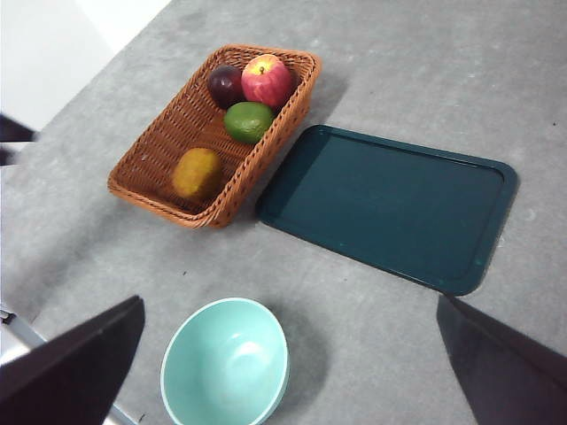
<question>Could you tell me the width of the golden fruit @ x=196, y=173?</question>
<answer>5.7 cm.</answer>
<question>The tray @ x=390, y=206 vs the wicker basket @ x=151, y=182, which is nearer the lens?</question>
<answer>The tray.</answer>
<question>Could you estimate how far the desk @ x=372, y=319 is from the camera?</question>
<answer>39.0 cm.</answer>
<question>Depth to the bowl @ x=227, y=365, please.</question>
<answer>39.9 cm.</answer>
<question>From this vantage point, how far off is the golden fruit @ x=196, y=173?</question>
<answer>49.8 cm.</answer>
